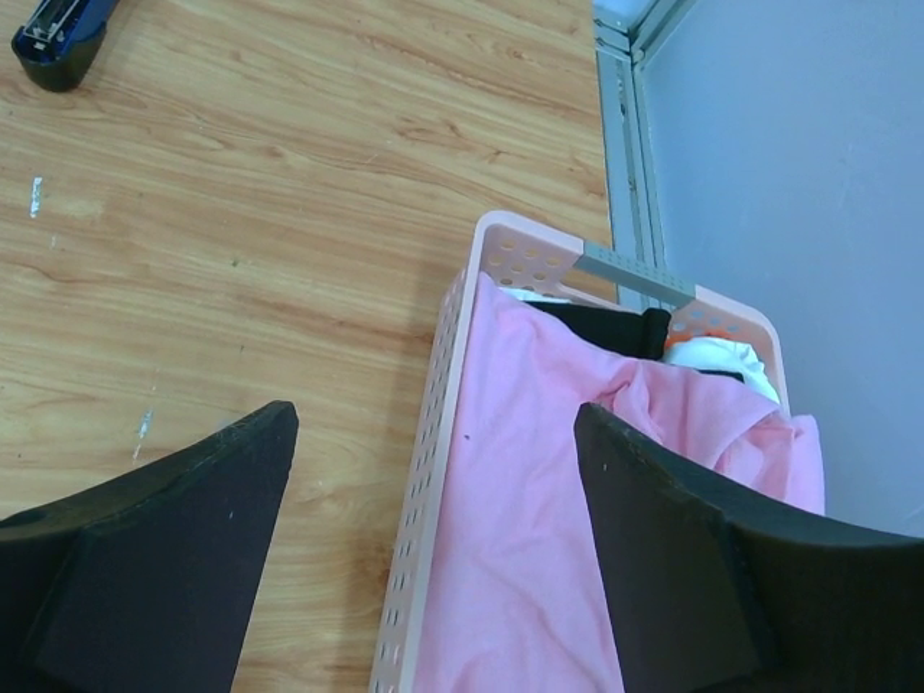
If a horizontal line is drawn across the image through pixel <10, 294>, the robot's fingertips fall below it.
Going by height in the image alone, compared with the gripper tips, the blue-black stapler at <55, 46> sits higher.
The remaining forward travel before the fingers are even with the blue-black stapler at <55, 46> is 24.8 cm.
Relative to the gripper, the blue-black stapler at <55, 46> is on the left.
